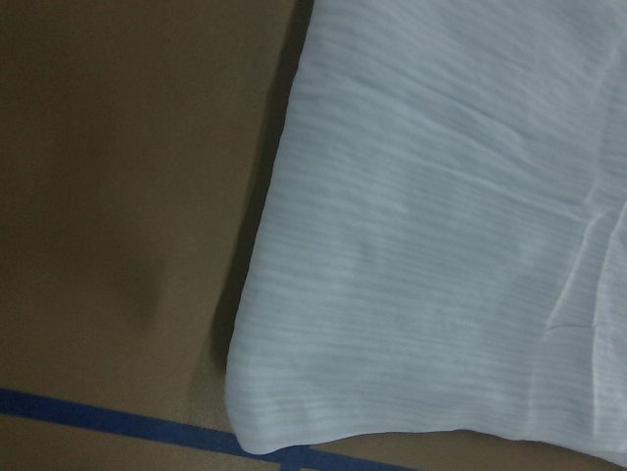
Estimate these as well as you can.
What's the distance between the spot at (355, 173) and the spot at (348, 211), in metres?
0.017 m
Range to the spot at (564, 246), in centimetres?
24.4 cm
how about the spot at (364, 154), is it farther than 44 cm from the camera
no
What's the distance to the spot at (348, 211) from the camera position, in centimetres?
19.7 cm
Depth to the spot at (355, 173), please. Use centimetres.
19.6 cm
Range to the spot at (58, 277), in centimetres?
17.0 cm
